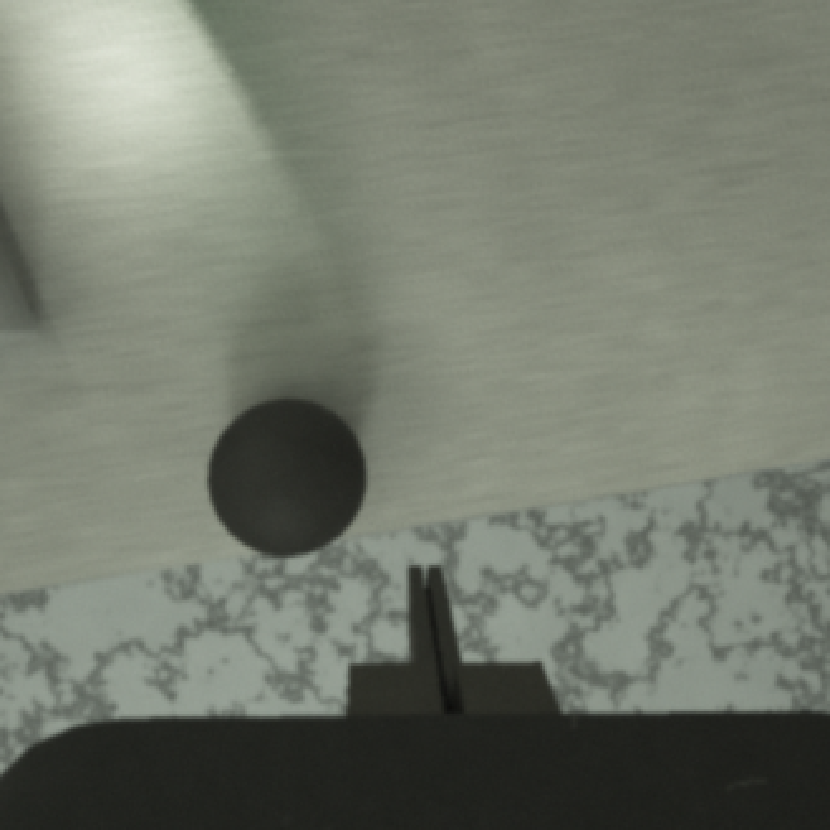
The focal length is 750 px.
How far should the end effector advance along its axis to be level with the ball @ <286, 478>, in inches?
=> About 3.2 inches.
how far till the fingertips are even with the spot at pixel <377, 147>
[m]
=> Around 0.151 meters to go.
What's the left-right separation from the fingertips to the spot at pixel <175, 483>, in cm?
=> Just about 8.9 centimeters to the left.
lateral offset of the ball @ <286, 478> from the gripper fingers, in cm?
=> 3.9 centimeters to the left or so.
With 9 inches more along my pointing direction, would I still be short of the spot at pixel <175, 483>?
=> no
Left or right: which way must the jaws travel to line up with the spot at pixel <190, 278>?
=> Confirmed: left.
